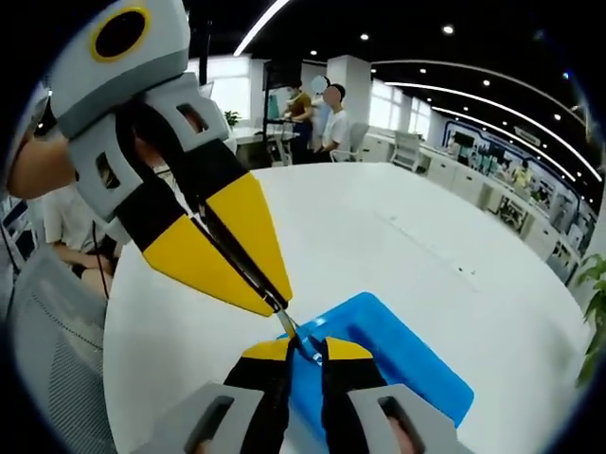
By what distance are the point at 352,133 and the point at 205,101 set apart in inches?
81.58

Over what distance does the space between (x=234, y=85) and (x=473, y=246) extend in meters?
4.235

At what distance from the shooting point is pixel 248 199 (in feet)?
0.223

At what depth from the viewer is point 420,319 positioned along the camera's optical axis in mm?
227

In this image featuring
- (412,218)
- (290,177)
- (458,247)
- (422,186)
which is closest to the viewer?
(458,247)

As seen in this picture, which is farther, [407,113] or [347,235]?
[407,113]

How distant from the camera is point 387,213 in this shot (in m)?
0.473

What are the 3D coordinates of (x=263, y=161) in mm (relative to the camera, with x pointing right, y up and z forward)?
(-483, 908, 2139)

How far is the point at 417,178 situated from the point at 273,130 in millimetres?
1644

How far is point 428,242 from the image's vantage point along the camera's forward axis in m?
0.379

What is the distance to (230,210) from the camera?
0.065m

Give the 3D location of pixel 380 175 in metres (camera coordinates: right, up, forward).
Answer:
(0.310, 0.270, 0.764)

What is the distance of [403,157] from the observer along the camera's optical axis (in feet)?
7.551

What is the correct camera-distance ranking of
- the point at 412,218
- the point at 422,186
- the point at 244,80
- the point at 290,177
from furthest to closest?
the point at 244,80
the point at 422,186
the point at 290,177
the point at 412,218

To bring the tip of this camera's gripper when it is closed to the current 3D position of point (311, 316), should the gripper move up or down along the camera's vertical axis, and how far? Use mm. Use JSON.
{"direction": "down", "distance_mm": 32}

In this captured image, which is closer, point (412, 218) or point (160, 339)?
point (160, 339)

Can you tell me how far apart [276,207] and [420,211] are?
405 mm

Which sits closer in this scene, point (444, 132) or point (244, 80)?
point (244, 80)

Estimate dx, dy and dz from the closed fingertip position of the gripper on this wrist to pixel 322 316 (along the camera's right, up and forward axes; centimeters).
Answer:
(1.1, -0.9, 5.0)

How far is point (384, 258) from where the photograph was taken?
32.9 cm

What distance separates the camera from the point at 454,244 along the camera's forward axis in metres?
0.381

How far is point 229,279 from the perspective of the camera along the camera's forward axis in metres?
0.063

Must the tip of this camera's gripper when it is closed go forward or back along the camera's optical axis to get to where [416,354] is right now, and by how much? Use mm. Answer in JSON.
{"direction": "forward", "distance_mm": 24}

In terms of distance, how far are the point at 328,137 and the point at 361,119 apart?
2.247 metres

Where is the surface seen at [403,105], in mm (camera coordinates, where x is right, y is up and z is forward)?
(2618, 3604, 3969)

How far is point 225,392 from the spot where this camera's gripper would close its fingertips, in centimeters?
8.3

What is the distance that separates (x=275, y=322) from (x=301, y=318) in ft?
0.107
